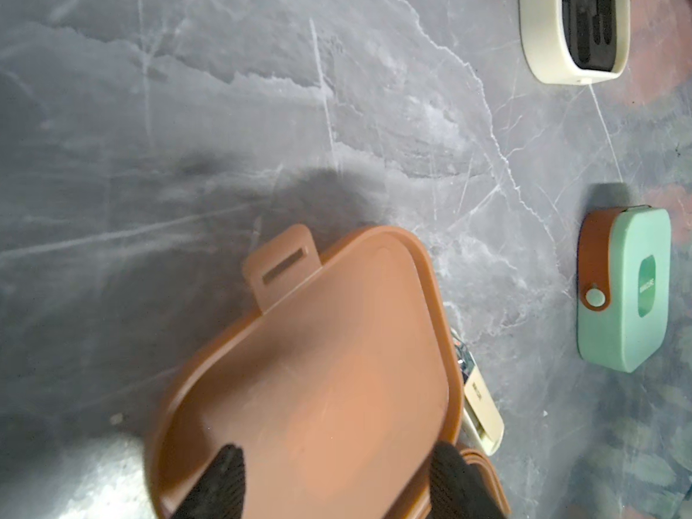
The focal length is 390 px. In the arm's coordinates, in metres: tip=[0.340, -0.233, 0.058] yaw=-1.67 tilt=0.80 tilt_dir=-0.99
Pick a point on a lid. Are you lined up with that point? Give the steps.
Lid: at (326, 383)
Spot straight below the gripper: (278, 416)
Error right in the picture ≈ 0.018 m
Error up in the picture ≈ 0.006 m
Picture right, in the arm's axes = (cos(yaw), sin(yaw)) = (cos(-1.67), sin(-1.67)) = (-0.099, -0.995)
Picture up, in the arm's axes = (-sin(yaw), cos(yaw)) = (0.995, -0.099)
Move = error right × picture right + error up × picture up = 0.018 × (-0.099, -0.995) + 0.006 × (0.995, -0.099) = (0.004, -0.019) m
Target = tip + move = (0.340, -0.233) + (0.004, -0.019) = (0.344, -0.252) m
Distance to move = √(0.004² + (-0.019)²) = 0.019 m
Lined up (within 0.02 m)? 0.019 < 0.02, so yes
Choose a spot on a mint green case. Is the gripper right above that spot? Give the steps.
Mint green case: at (619, 332)
Spot straight below the gripper: (278, 416)
Error right in the picture ≈ 0.250 m
Error up in the picture ≈ -0.009 m, after correcting for the viewing angle (in raw pixels, the point is above the landing spot)
Picture right, in the arm's axes = (cos(yaw), sin(yaw)) = (cos(-1.67), sin(-1.67)) = (-0.099, -0.995)
Picture up, in the arm's axes = (-sin(yaw), cos(yaw)) = (0.995, -0.099)
Move = error right × picture right + error up × picture up = 0.250 × (-0.099, -0.995) + (-0.009) × (0.995, -0.099) = (-0.034, -0.248) m
Target = tip + move = (0.340, -0.233) + (-0.034, -0.248) = (0.306, -0.481) m
Distance to move = √((-0.034)² + (-0.248)²) = 0.250 m
Lined up (within 0.02 m)? 0.250 ≥ 0.02, so no
